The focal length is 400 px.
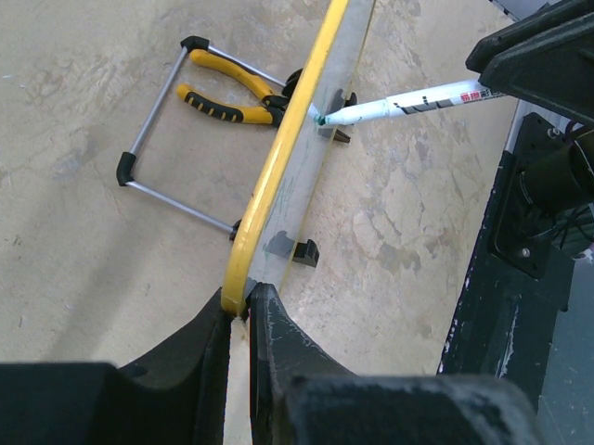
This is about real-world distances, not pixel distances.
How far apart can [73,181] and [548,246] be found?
47.0cm

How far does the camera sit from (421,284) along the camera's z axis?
1.258 ft

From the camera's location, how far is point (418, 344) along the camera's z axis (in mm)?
365

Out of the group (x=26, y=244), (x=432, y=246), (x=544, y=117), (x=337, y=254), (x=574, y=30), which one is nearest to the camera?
(x=574, y=30)

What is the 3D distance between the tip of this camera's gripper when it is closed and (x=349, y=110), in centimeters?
9.7

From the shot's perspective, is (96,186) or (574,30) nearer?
(574,30)

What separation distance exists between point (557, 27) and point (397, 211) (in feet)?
0.78

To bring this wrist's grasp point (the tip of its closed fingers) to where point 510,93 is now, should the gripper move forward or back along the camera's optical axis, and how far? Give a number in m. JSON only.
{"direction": "forward", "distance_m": 0.029}

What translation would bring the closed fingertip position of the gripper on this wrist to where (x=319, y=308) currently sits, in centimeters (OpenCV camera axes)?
(3.7, 4.6, 18.9)

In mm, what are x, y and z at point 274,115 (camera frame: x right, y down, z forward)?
(-21, -96, 357)

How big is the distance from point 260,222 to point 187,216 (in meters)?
0.22

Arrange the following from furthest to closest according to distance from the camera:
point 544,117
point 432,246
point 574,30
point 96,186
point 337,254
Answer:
point 544,117 → point 432,246 → point 337,254 → point 96,186 → point 574,30

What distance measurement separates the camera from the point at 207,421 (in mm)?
61

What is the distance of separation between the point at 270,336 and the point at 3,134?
0.948 ft

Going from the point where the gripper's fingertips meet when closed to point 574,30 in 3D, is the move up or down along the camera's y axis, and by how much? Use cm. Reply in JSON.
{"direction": "up", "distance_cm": 10.0}

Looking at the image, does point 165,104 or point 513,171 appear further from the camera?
point 513,171

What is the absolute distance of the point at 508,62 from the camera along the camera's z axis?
0.553 ft

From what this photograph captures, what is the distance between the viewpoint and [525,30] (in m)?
0.18

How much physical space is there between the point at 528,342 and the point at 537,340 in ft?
0.04

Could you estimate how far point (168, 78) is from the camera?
0.33 metres

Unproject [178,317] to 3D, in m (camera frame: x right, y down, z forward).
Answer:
(-0.088, 0.071, 0.290)

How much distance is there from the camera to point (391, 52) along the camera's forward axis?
0.45m

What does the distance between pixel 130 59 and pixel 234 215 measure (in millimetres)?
159

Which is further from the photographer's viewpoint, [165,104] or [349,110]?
[165,104]

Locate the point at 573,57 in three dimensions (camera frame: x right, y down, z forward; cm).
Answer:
(11.0, -6.6, 16.6)

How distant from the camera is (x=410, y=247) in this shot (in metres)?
0.39

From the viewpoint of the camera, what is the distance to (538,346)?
1.348 ft
